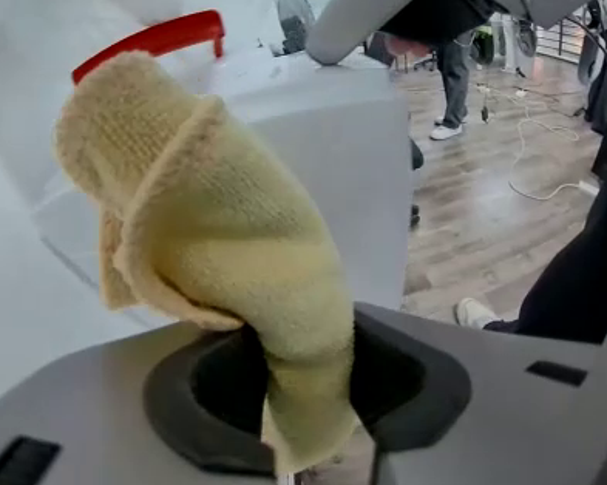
Which of these is closer to the viewer: the point at (315, 371) or the point at (479, 141)? Answer in a sentence.
That would be the point at (315, 371).
What depth would a depth sensor at the camera report for the point at (224, 241), in centimetres? Answer in a sentence.
It's 6.5 cm away.
What's the camera-distance offset of the point at (501, 284) beyond the point at (281, 312), in centimetres? Tell me briefly.
Close to 69.2 cm.
camera to the point at (439, 226) distance pls
Answer in centimetres. Tell me briefly.
Depth: 100.5 cm.
